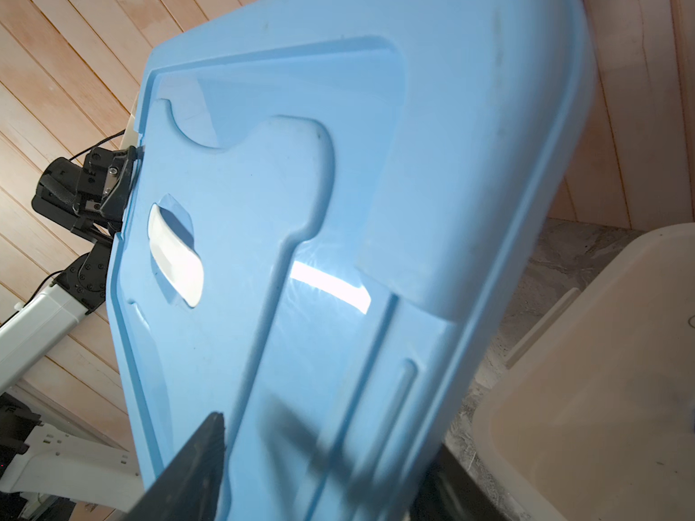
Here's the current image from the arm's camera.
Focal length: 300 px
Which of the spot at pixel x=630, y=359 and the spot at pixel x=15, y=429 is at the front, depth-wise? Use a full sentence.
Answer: Of the spot at pixel x=630, y=359 and the spot at pixel x=15, y=429, the lower depth value goes to the spot at pixel x=630, y=359.
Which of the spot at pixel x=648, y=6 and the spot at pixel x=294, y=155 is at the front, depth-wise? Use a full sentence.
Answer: Of the spot at pixel x=648, y=6 and the spot at pixel x=294, y=155, the lower depth value goes to the spot at pixel x=294, y=155.
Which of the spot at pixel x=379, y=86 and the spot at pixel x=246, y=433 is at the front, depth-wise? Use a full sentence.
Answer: Of the spot at pixel x=379, y=86 and the spot at pixel x=246, y=433, the lower depth value goes to the spot at pixel x=379, y=86.
